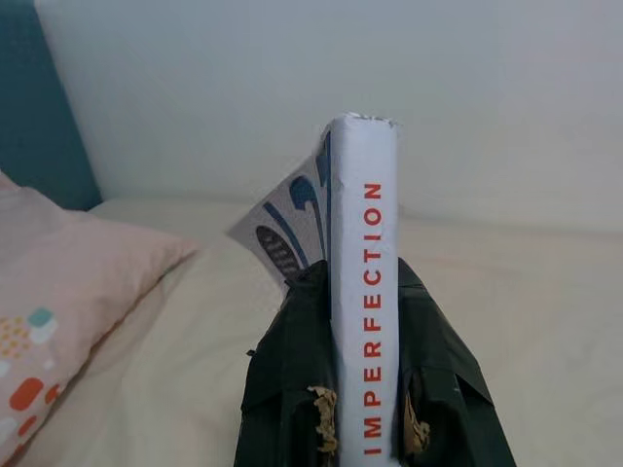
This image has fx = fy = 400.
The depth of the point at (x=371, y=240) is 3 in.
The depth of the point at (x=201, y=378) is 20 in.
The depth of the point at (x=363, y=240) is 3 in.
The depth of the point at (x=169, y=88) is 33 in.
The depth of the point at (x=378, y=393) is 3 in.
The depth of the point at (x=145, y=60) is 32 in.
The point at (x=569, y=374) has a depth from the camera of 19 in.
